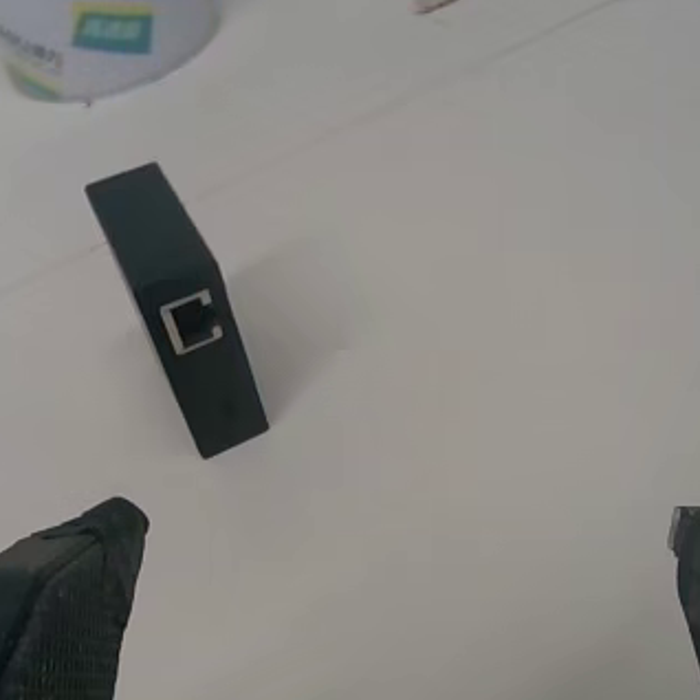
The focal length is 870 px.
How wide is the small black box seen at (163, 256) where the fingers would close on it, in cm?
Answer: 1.8 cm
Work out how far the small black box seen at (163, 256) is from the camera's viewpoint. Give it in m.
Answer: 0.185 m
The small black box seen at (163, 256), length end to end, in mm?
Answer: 70 mm
